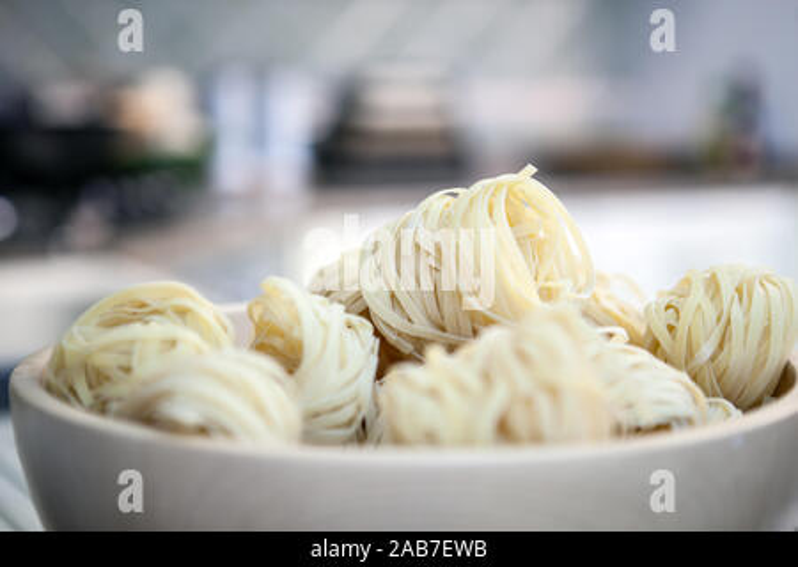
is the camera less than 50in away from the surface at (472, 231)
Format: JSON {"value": true}
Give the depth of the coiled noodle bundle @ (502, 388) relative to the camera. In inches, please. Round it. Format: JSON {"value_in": 16}
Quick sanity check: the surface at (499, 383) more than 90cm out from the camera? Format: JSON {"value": false}
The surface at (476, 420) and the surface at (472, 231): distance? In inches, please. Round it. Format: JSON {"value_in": 4}
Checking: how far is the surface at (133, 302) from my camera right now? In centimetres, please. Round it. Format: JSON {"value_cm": 49}
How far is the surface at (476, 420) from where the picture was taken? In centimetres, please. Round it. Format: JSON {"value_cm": 40}
